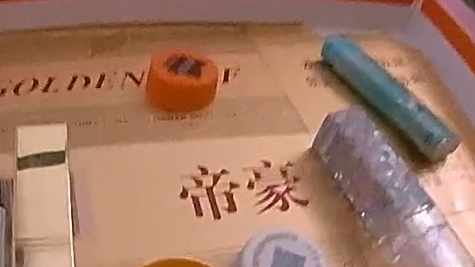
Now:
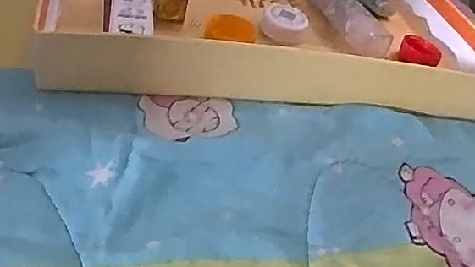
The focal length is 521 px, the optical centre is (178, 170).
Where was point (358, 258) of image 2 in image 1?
out of view
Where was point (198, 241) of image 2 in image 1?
out of view
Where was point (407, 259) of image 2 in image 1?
out of view
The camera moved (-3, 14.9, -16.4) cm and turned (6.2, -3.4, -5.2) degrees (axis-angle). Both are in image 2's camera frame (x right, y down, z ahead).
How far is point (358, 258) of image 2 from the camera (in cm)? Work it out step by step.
Same point in image 1: out of view, so can't triangulate
Depth by eye: about 20.1 cm
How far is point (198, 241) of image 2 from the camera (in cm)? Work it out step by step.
Same point in image 1: out of view, so can't triangulate
Depth by eye: about 19.6 cm
